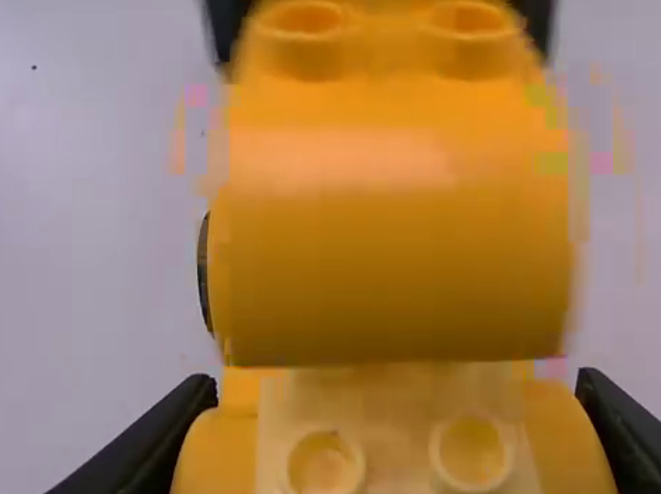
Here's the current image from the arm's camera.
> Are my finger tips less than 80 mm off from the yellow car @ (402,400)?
Yes.
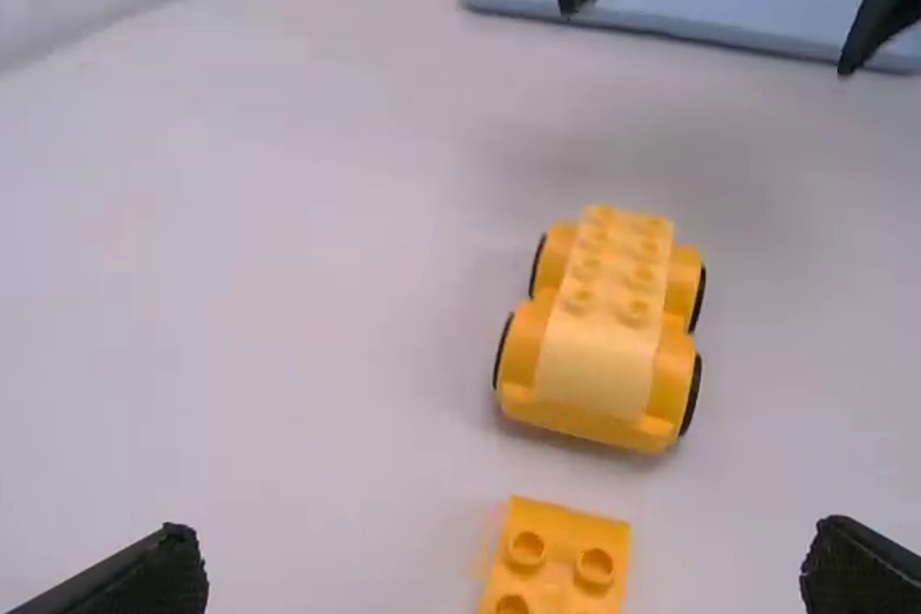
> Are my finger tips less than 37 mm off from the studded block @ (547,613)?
No.
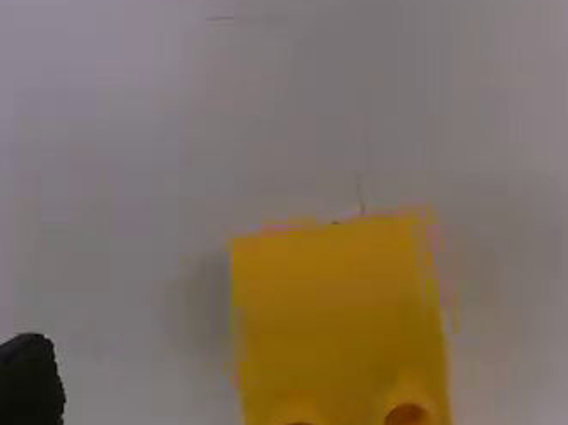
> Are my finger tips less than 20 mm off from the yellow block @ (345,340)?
Yes.
